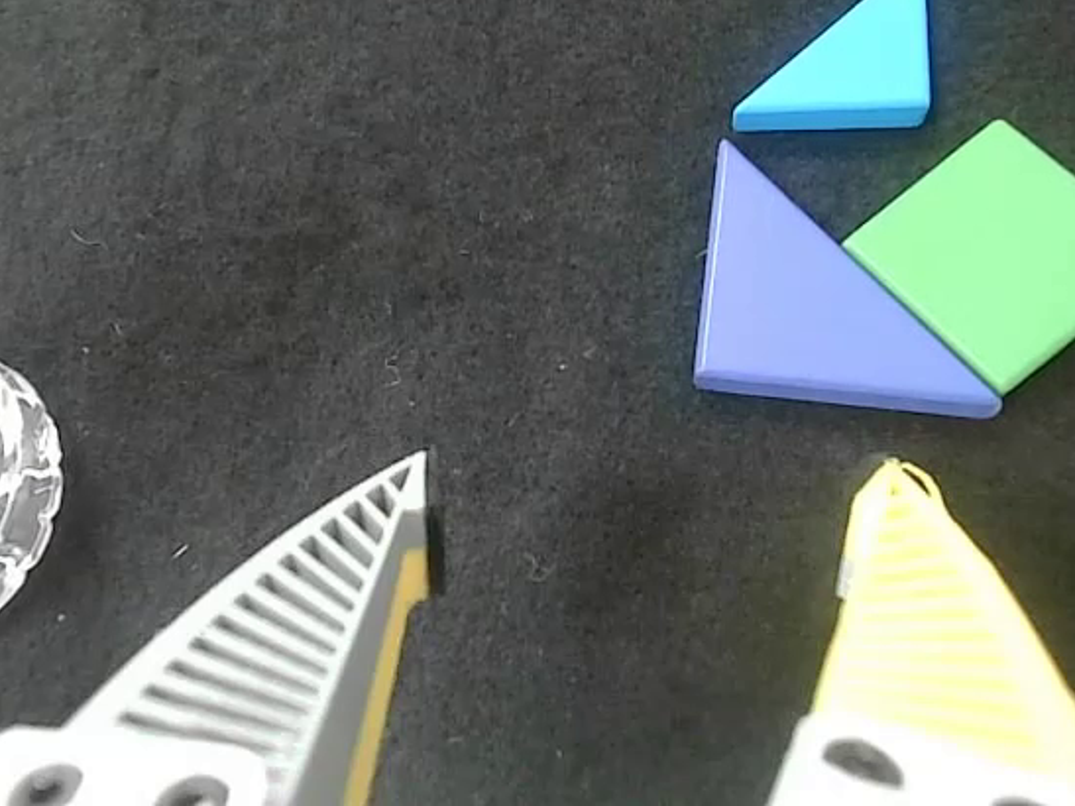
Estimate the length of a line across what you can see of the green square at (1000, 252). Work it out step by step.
True size ≈ 3.5 cm
Edges: (930, 327), (1074, 175)
Size in pixels = √((1074 - 930)² + (327 - 175)²) = 209 px
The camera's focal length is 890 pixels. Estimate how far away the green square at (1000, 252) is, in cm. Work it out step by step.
Distance from the camera = focal length × true size / size in pixels = 890 × 3.5 / 209 = 14.9 cm
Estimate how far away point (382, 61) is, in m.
0.198
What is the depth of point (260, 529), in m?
0.166
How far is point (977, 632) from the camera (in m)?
0.090
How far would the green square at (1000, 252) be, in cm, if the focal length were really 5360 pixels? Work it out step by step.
Distance from the camera = focal length × true size / size in pixels = 5360 × 3.5 / 209 = 89.8 cm
